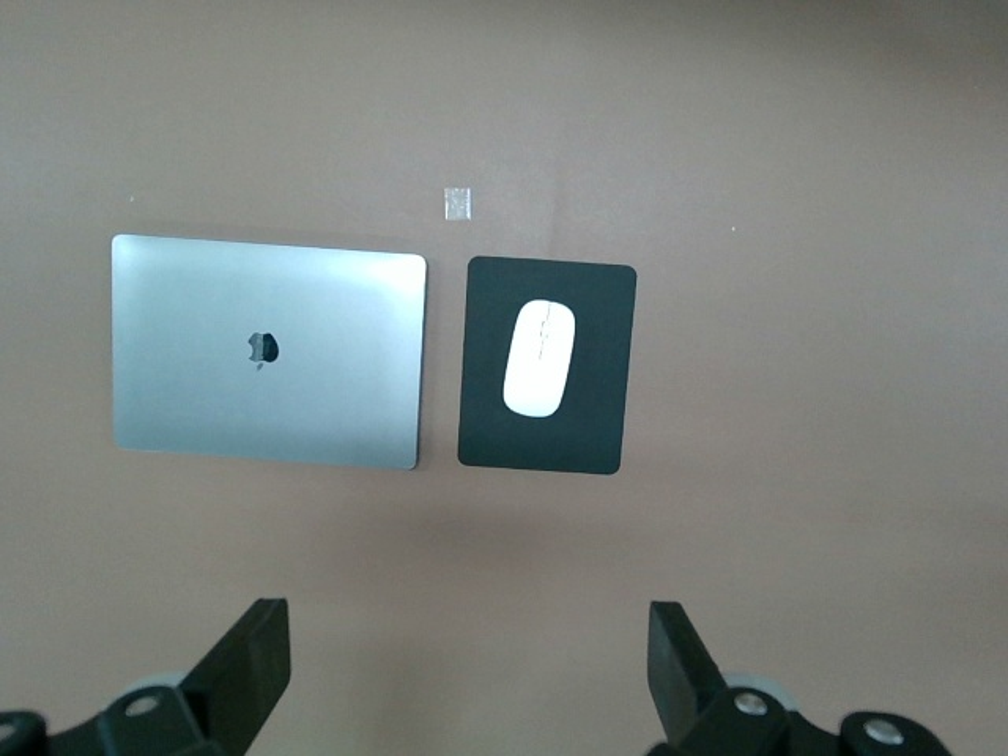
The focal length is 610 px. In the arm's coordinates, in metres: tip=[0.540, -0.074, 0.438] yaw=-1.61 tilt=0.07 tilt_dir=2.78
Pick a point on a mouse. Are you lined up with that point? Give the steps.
Mouse: at (541, 353)
Where the gripper would land: (508, 378)
Error right in the picture ≈ 0.031 m
Error up in the picture ≈ 0.024 m
Picture right, in the arm's axes = (cos(yaw), sin(yaw)) = (cos(-1.61), sin(-1.61)) = (-0.039, -0.999)
Picture up, in the arm's axes = (-sin(yaw), cos(yaw)) = (0.999, -0.039)
Move = error right * picture right + error up * picture up = 0.031 * (-0.039, -0.999) + 0.024 * (0.999, -0.039) = (0.023, -0.032) m
Target = tip + move = (0.540, -0.074) + (0.023, -0.032) = (0.563, -0.106) m
Distance to move = sqrt(0.023^2 + (-0.032)^2) = 0.039 m
Lined up (within 0.02 m)? 0.039 >= 0.02, so no
